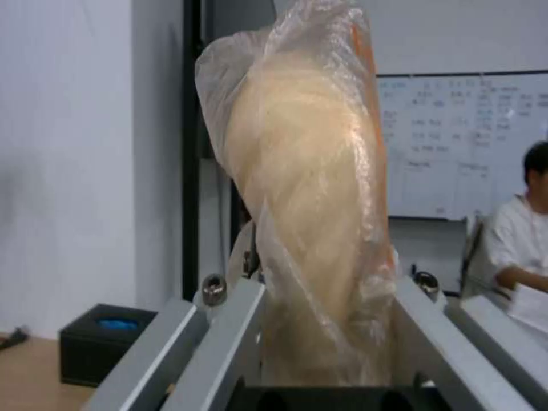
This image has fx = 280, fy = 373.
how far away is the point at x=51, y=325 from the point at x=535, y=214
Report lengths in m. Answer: 2.39
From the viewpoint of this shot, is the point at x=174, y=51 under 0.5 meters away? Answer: No
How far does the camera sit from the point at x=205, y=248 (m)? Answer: 1.19
